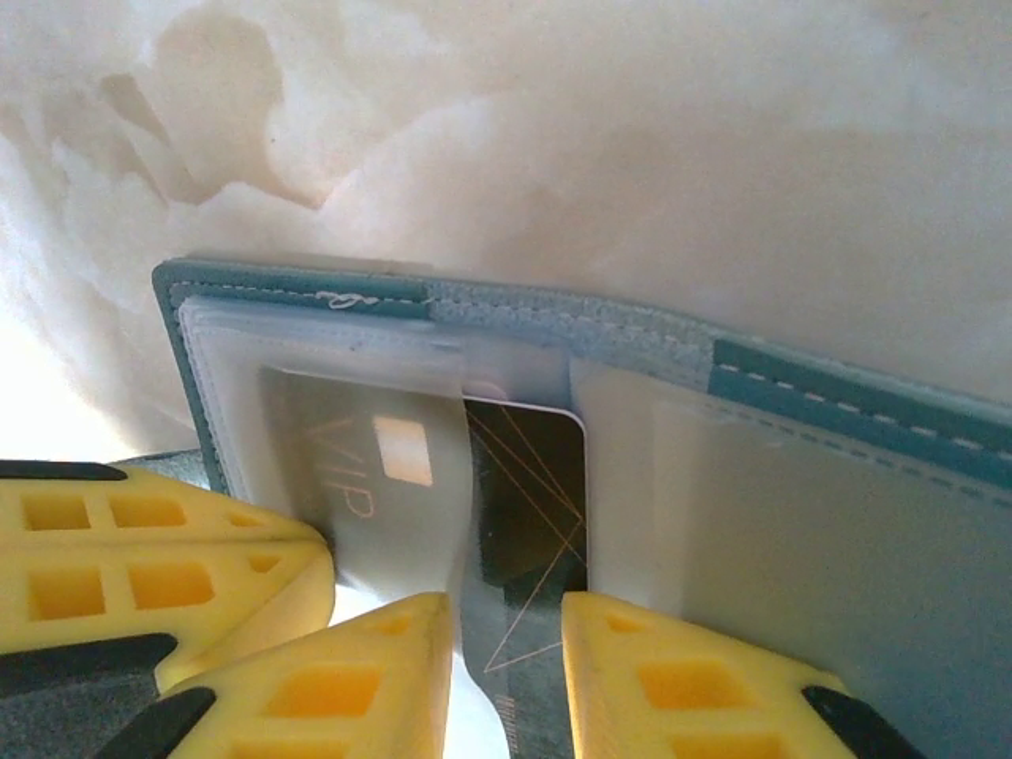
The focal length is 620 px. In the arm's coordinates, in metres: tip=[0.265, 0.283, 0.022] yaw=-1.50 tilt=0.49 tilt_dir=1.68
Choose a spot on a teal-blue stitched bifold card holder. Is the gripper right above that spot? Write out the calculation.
Teal-blue stitched bifold card holder: at (854, 404)
Going straight down, the gripper lands at: (518, 609)
Gap right in the picture ≈ 0.036 m
Gap up in the picture ≈ 0.043 m
Picture right, in the arm's axes = (cos(yaw), sin(yaw)) = (cos(-1.50), sin(-1.50)) = (0.071, -0.997)
Picture up, in the arm's axes = (-sin(yaw), cos(yaw)) = (0.997, 0.071)
Move = gap right × picture right + gap up × picture up = 0.036 × (0.071, -0.997) + 0.043 × (0.997, 0.071) = (0.045, -0.033) m
Target = tip + move = (0.265, 0.283) + (0.045, -0.033) = (0.310, 0.250) m
Length of the move = √(0.045² + (-0.033)²) = 0.056 m
Lined up (within 0.02 m)? 0.056 ≥ 0.02, so no
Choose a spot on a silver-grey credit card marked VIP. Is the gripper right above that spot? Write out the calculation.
Silver-grey credit card marked VIP: at (356, 465)
Going straight down, the gripper lands at: (518, 609)
Gap right in the picture ≈ -0.030 m
Gap up in the picture ≈ 0.016 m
Picture right, in the arm's axes = (cos(yaw), sin(yaw)) = (cos(-1.50), sin(-1.50)) = (0.071, -0.997)
Picture up, in the arm's axes = (-sin(yaw), cos(yaw)) = (0.997, 0.071)
Move = gap right × picture right + gap up × picture up = -0.030 × (0.071, -0.997) + 0.016 × (0.997, 0.071) = (0.014, 0.031) m
Target = tip + move = (0.265, 0.283) + (0.014, 0.031) = (0.279, 0.314) m
Length of the move = √(0.014² + 0.031²) = 0.034 m
Lined up (within 0.02 m)? 0.034 ≥ 0.02, so no
